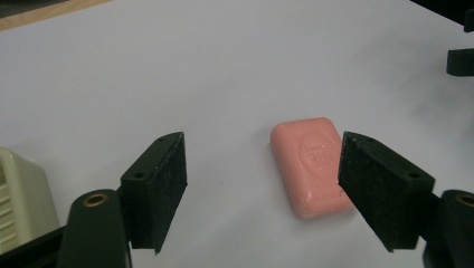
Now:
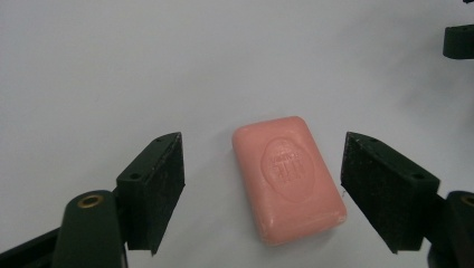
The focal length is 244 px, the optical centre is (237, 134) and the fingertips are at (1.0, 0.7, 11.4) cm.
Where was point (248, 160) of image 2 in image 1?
[287, 149]
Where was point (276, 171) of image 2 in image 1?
[311, 157]
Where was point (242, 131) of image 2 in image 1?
[280, 127]
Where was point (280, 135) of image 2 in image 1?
[312, 131]
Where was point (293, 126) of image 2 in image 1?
[322, 124]
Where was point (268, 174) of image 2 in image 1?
[305, 160]
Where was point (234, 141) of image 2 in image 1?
[273, 135]
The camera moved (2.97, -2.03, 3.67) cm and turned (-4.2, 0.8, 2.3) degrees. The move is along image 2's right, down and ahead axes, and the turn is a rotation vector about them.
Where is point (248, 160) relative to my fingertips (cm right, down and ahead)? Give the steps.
Same point in image 1: (287, 149)
Lens distortion: small
Without the rotation = (287, 149) rotated by (4.2, -0.8, -2.3) degrees = (284, 129)
Shift in x = 284 − 248 = 36 px
Pixels from centre = 284 − 237 = 47 px
Depth = (focal length × move right − pixels from centre × move ahead) ÷ shift = (244 × 2.97 − 47 × 3.67) ÷ 36 = (724.68 − 172.49) ÷ 36 = 552.19 ÷ 36 = 15.3 cm
Right of the camera = (x − centre x) × depth ÷ focal length = (248 − 237) × 15.3 ÷ 244 = 0.7 cm
Down from the camera = (y − centre y) × depth ÷ focal length = (160 − 134) × 15.3 ÷ 244 = 1.6 cm
From the fingertips = (right, down, depth) − fingertips = (0.7, 1.6, 15.3) − (1.0, 0.7, 11.4) = (-0.3, 0.9, 3.9) cm
If I closed now, would that point be between the fingertips? no
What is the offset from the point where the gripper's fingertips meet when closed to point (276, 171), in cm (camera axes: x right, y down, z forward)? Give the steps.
Same point in image 1: (311, 157)
Lens distortion: small
Without the rotation = (311, 157) rotated by (4.2, -0.8, -2.3) degrees = (308, 136)
Shift in y = 136 − 171 = -35 px
Pixels from centre = 136 − 134 = 2 px
Depth = (focal length × move down − pixels from centre × move ahead) ÷ shift = (244 × (-2.03) − 2 × 3.67) ÷ (-35) = (-495.32 − 7.34) ÷ (-35) = -502.66 ÷ (-35) = 14.4 cm
Right of the camera = (x − centre x) × depth ÷ focal length = (276 − 237) × 14.4 ÷ 244 = 2.3 cm
Down from the camera = (y − centre y) × depth ÷ focal length = (171 − 134) × 14.4 ÷ 244 = 2.2 cm
From the fingertips = (right, down, depth) − fingertips = (2.3, 2.2, 14.4) − (1.0, 0.7, 11.4) = (1.3, 1.5, 3.0) cm
If I closed now, would that point be between the fingertips? no
